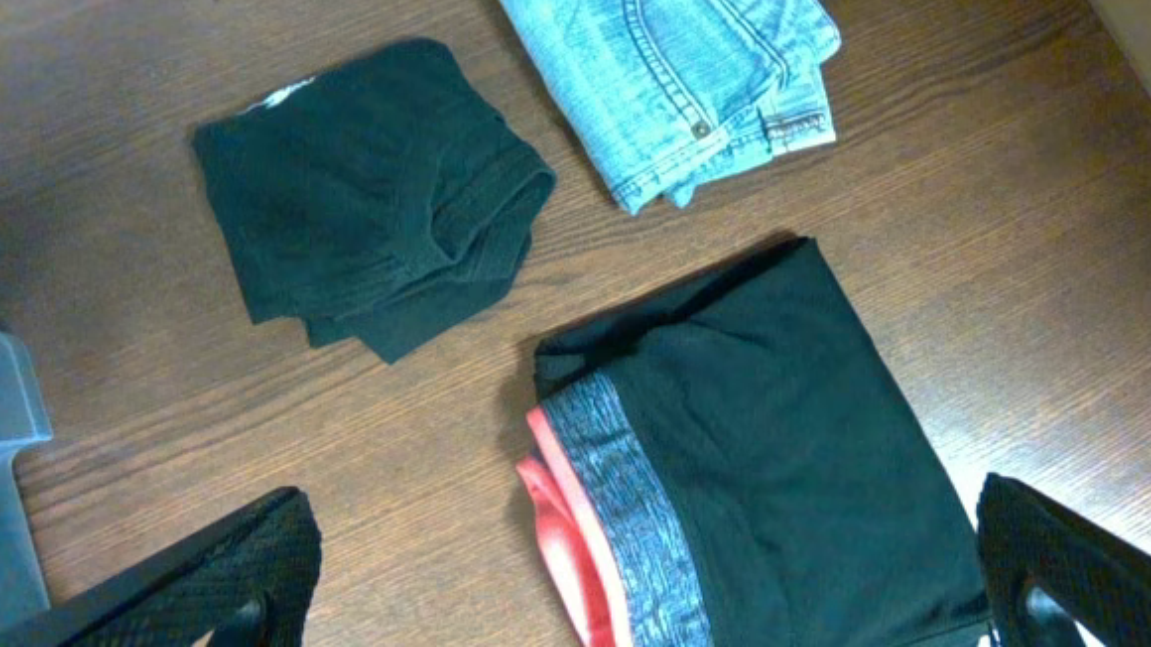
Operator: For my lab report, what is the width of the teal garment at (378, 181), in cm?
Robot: 16.3 centimeters
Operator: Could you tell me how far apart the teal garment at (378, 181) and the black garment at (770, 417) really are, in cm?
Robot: 23.9 centimeters
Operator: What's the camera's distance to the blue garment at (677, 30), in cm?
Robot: 35.0 centimeters
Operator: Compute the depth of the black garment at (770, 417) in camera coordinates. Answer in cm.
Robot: 33.5 centimeters
